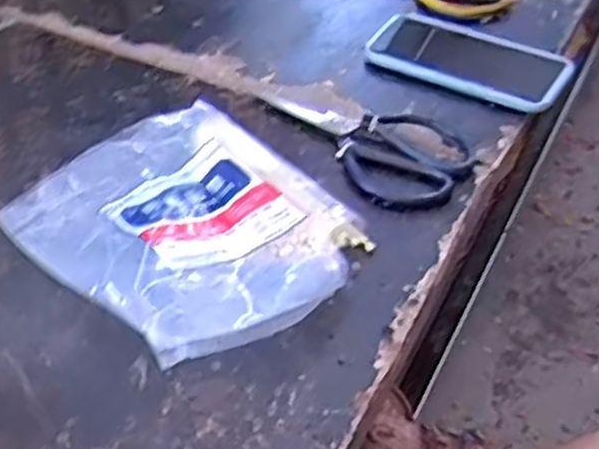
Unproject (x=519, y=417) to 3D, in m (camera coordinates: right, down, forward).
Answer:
(0.295, 0.263, 1.085)

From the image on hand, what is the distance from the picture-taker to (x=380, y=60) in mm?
718

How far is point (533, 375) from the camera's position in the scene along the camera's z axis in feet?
3.712

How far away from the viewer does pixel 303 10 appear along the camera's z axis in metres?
0.836

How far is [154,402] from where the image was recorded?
47.6cm

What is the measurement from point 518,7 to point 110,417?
56.2 centimetres

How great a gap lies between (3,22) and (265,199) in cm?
39.5

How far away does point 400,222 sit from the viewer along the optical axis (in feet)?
1.918

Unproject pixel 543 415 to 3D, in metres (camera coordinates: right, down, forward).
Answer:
(0.326, 0.260, 1.089)

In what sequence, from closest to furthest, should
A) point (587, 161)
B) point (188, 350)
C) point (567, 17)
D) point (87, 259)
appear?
point (188, 350)
point (87, 259)
point (567, 17)
point (587, 161)

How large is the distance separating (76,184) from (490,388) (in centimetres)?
73.3

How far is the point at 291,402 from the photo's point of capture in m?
0.480

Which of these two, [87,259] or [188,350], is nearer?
[188,350]

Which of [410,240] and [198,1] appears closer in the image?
[410,240]

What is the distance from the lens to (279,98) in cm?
70.0

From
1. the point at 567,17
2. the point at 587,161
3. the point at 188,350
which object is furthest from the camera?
the point at 587,161

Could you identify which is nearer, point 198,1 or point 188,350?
point 188,350

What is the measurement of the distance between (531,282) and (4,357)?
3.086ft

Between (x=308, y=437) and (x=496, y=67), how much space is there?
1.512 ft

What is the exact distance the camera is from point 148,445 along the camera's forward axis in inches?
17.98

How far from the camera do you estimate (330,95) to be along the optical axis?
69.2cm

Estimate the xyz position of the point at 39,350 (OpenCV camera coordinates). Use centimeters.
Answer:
(-17.8, 8.7, 50.2)

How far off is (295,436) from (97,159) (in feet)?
0.949
